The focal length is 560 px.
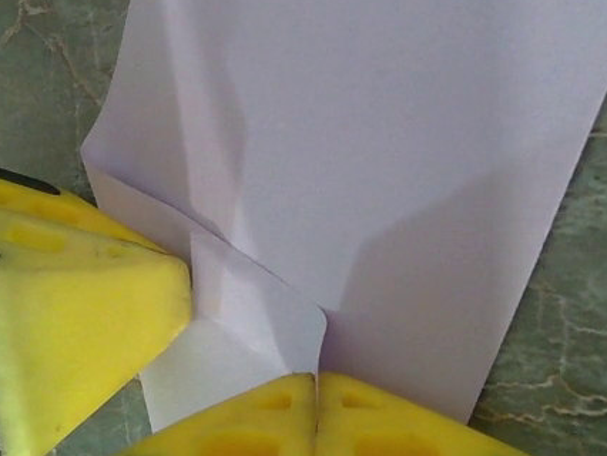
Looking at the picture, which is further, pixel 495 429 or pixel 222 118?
pixel 222 118

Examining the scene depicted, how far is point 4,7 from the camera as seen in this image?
15.2 centimetres

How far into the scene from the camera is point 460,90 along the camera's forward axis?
0.263 feet

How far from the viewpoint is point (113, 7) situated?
4.92 inches

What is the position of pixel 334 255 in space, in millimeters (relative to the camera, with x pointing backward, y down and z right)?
(-94, 5, 5)

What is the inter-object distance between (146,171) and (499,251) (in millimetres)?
77

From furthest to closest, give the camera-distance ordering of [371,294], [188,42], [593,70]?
[188,42] → [371,294] → [593,70]

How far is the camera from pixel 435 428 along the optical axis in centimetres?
7.3

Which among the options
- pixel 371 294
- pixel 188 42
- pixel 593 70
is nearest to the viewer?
pixel 593 70

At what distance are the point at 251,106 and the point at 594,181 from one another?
0.197 feet

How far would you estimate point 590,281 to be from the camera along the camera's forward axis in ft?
0.236

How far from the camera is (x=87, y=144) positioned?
0.132 meters

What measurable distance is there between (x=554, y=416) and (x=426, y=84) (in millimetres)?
50

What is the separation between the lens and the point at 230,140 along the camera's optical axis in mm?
107

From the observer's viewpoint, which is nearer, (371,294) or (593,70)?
(593,70)

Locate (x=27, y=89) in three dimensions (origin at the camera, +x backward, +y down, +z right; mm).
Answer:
(-147, -37, -73)

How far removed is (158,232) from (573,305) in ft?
0.264

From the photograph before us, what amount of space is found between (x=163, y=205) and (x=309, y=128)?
1.54 inches

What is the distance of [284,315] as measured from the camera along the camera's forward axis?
0.100m

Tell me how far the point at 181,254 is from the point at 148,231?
0.035 feet

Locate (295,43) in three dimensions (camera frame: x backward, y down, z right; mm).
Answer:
(-97, -33, -1)

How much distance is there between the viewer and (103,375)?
0.316 ft

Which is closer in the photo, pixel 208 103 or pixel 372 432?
pixel 372 432
